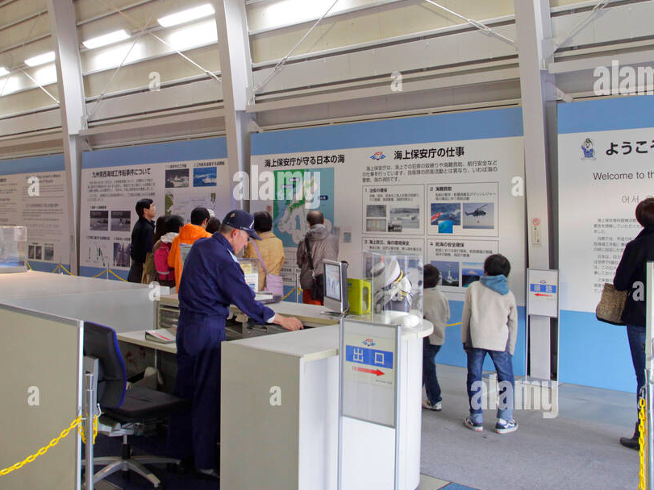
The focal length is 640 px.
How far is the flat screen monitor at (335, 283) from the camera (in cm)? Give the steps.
Endpoints: (335, 260), (336, 313)
Real size ≈ 30.4 cm
Apparent size = √((336 - 335)² + (313 - 260)²) = 53 px
Distance = focal length · real size / apparent size = 640 · 30.4 / 53 = 367.1 cm
